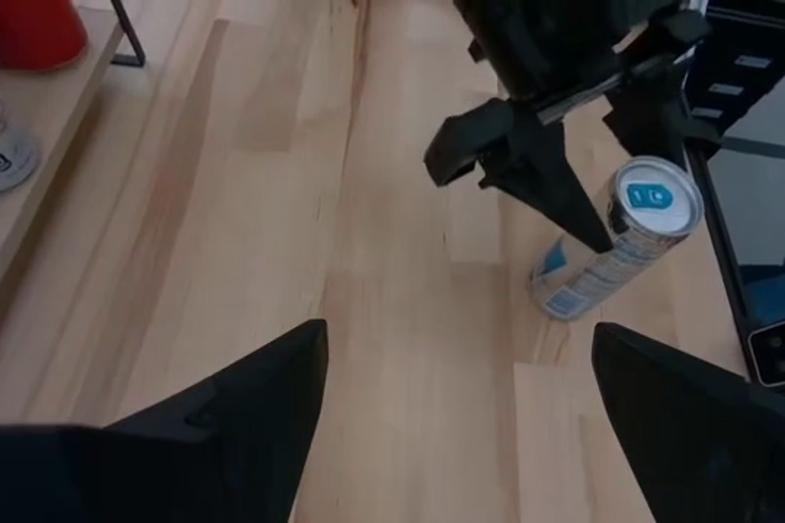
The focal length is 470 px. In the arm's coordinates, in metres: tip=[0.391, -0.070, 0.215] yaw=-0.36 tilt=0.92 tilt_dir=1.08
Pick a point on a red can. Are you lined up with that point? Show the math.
Red can: at (28, 34)
Spot straight below the gripper: (391, 480)
Gap right in the image: about -0.257 m
Gap up in the image: about 0.248 m
Image right, in the arm's axes = (cos(yaw), sin(yaw)) = (cos(-0.36), sin(-0.36)) = (0.936, -0.352)
Image up, in the arm's axes = (-sin(yaw), cos(yaw)) = (0.352, 0.936)
Move = gap right * image right + gap up * image up = -0.257 * (0.936, -0.352) + 0.248 * (0.352, 0.936) = (-0.153, 0.323) m
New position = tip + move = (0.391, -0.070) + (-0.153, 0.323) = (0.238, 0.253) m
Distance to move = sqrt((-0.153)^2 + 0.323^2) = 0.357 m
Lined up (within 0.02 m)? 0.357 >= 0.02, so no
